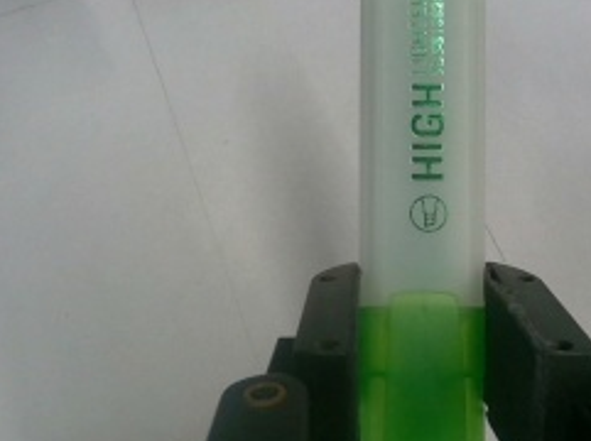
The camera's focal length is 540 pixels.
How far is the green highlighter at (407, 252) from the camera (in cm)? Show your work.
Actual size ≈ 1.9 cm
Edge pixels: (362, 252), (482, 252)
Apparent size = 482 - 362 = 120 px
Depth = focal length * actual size / apparent size = 540 * 1.9 / 120 = 8.6 cm
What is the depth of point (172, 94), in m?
0.213
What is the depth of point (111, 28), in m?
0.224
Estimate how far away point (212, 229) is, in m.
0.193
